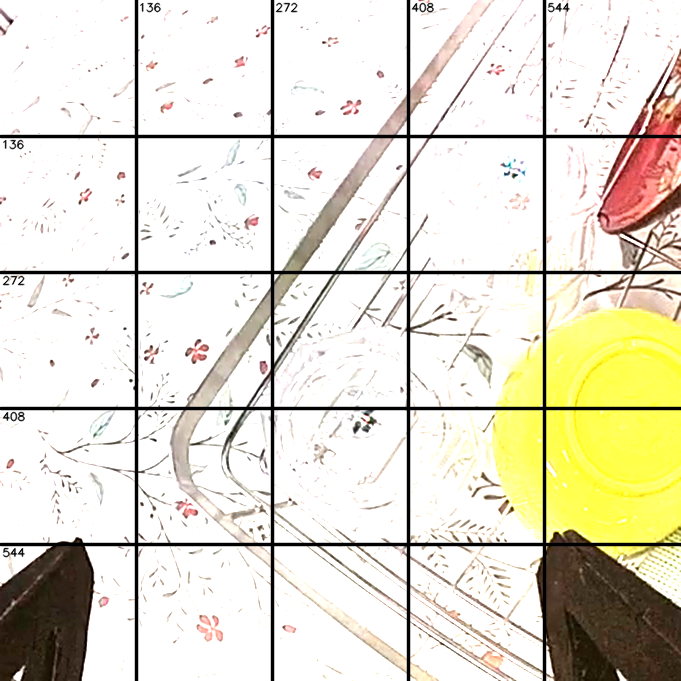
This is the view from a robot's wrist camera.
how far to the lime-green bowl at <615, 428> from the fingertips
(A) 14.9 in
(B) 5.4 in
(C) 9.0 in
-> (B)
